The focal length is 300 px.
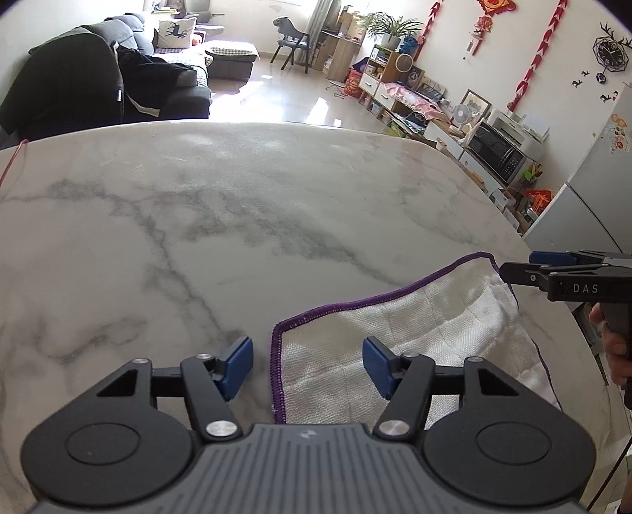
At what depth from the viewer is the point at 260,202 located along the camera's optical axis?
9.89 inches

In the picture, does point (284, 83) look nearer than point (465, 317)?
No

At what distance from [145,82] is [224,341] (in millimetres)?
1059

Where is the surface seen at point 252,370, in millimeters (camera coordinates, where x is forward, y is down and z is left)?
(158, 56, 31)

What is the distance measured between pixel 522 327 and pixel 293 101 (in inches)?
113.18

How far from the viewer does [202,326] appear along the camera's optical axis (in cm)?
16.6

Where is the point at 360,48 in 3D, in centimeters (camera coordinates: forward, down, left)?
(314.2, -308.1, -72.4)

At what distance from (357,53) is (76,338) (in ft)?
14.535

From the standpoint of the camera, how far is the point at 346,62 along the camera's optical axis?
332.5 cm

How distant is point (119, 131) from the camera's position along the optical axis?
0.894ft

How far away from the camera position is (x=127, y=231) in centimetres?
19.3

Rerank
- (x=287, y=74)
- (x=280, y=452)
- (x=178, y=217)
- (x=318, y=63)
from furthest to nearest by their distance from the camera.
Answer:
(x=318, y=63) → (x=287, y=74) → (x=178, y=217) → (x=280, y=452)

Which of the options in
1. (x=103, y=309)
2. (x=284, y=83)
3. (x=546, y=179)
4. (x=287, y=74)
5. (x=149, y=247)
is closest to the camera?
(x=103, y=309)

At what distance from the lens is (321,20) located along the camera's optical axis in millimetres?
3280

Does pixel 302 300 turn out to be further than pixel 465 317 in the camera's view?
No

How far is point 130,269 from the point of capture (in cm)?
17.4

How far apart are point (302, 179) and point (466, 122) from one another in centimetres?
244.0

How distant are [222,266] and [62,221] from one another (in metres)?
0.152

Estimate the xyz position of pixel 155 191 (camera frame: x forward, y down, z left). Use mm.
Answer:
(226, -71, 133)

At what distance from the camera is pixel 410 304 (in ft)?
0.716

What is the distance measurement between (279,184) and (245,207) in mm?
51

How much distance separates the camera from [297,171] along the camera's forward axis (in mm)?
298

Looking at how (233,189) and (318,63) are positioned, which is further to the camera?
(318,63)
